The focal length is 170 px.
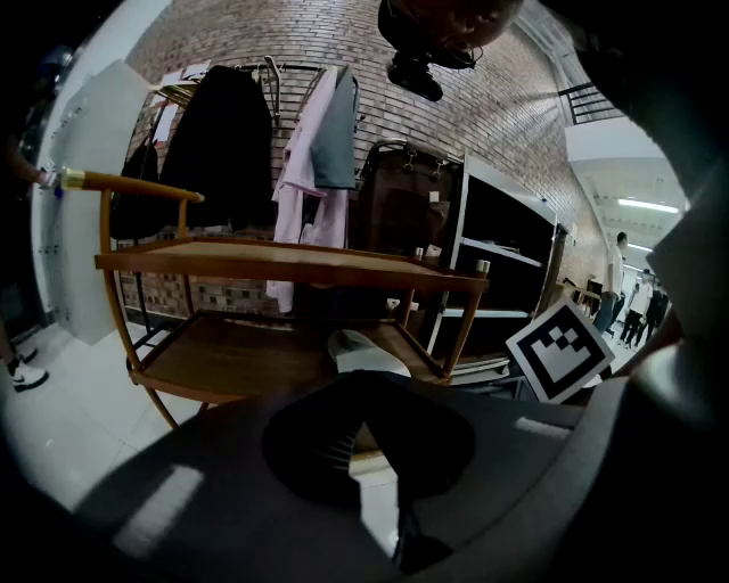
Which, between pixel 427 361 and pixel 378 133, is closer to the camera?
pixel 427 361

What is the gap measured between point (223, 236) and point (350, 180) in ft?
2.608

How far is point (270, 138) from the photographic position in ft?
2.121

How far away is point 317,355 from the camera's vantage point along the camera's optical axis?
1.262 feet

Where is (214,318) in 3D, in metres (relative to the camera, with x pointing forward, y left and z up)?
(0.426, 0.457, -0.094)

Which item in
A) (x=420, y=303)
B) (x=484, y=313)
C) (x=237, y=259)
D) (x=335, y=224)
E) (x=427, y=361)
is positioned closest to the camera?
(x=237, y=259)

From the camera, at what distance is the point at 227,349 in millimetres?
332

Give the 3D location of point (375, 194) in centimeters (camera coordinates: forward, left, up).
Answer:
(53.7, -3.8, 31.7)

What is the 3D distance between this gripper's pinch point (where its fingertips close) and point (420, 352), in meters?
0.351

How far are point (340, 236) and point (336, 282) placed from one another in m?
0.393

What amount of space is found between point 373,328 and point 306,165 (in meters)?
0.510

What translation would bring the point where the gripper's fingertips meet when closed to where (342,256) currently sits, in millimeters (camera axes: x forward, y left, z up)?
(281, 58, 125)

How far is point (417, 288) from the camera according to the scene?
21.3cm

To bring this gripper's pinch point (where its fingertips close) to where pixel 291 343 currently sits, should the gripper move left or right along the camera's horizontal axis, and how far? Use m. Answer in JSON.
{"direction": "left", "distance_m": 0.194}

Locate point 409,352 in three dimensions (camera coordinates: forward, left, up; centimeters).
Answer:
(42.5, -11.9, -16.9)

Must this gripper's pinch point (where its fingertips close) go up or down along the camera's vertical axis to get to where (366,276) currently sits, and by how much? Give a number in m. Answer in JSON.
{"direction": "up", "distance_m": 0.067}

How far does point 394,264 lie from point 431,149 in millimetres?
433

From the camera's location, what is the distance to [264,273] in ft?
0.526

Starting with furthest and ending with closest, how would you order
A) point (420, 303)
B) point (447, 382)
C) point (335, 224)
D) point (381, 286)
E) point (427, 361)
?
point (420, 303), point (335, 224), point (427, 361), point (447, 382), point (381, 286)

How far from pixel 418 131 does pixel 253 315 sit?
129.0 cm

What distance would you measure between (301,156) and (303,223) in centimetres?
23.4

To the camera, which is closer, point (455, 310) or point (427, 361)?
point (427, 361)

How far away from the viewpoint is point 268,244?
40.0 cm

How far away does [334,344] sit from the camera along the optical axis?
39.3cm

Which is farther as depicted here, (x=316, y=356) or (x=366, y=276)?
(x=316, y=356)

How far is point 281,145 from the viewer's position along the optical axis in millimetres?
702

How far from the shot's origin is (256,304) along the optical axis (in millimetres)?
932
